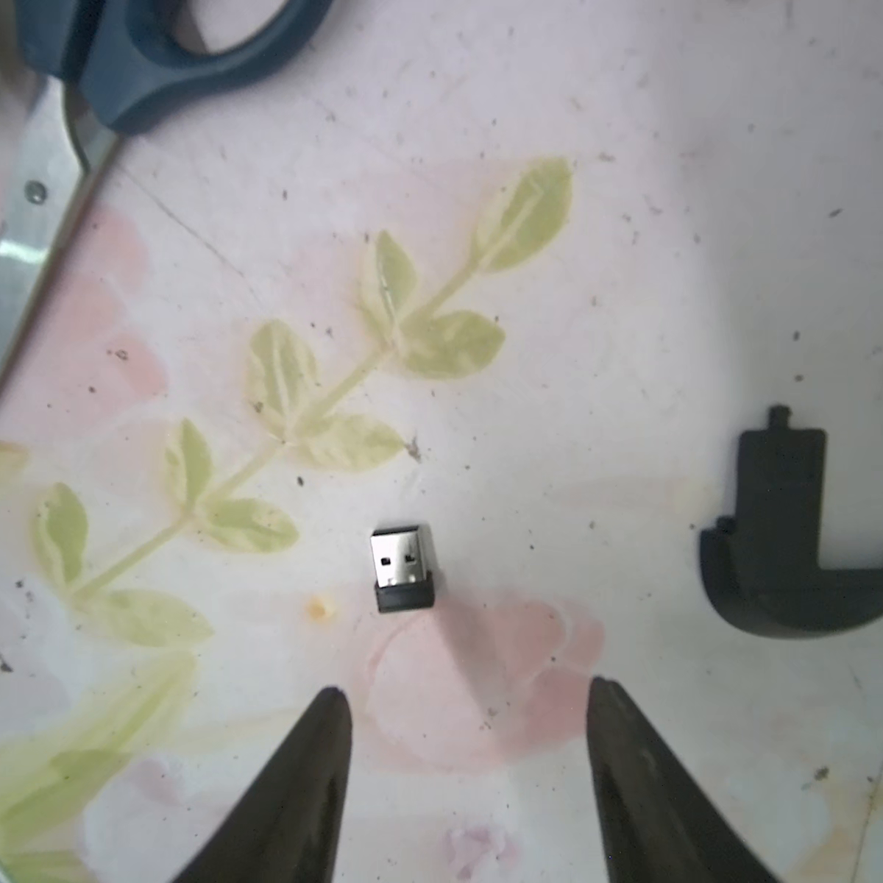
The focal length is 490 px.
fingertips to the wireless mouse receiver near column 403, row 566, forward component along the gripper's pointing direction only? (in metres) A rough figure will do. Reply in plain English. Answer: In the pointing direction, the distance still to close between the jaws and the wireless mouse receiver near column 403, row 566 is 0.03 metres.
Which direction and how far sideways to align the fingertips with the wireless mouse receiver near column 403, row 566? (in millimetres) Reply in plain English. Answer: I need to move sideways to line up with the wireless mouse receiver near column 403, row 566, and the move is 16 millimetres to the left.
